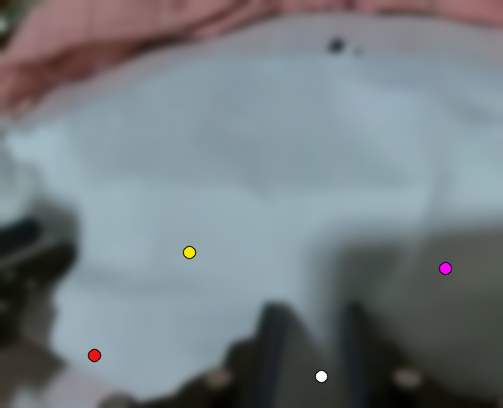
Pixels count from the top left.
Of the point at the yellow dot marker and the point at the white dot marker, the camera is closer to the point at the white dot marker.
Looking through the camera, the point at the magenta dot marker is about 0.107 metres away.
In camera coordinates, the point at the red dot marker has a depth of 0.137 metres.
